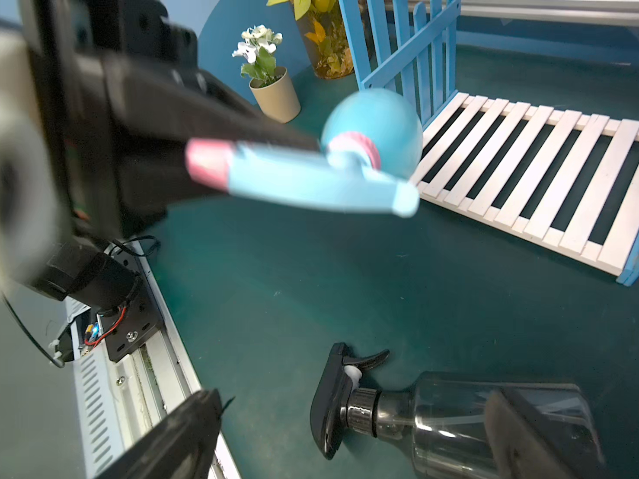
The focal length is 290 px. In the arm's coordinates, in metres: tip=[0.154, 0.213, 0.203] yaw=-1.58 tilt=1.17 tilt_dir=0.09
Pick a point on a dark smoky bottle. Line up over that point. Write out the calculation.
Dark smoky bottle: pixel (461, 430)
Spot straight below the gripper: (406, 467)
Offset right in the image ≈ 0.045 m
Offset up in the image ≈ 0.013 m
Image right, in the arm's axes = (cos(yaw), sin(yaw)) = (cos(-1.58), sin(-1.58)) = (-0.009, -1.000)
Image up, in the arm's axes = (-sin(yaw), cos(yaw)) = (1.000, -0.009)
Move = offset right · image right + offset up · image up = 0.045 · (-0.009, -1.000) + 0.013 · (1.000, -0.009) = (0.013, -0.045) m
New position = tip + move = (0.154, 0.213) + (0.013, -0.045) = (0.167, 0.168) m
Length of the move = √(0.013² + (-0.045)²) = 0.047 m
Lined up already (within 0.02 m)? 0.047 ≥ 0.02, so no
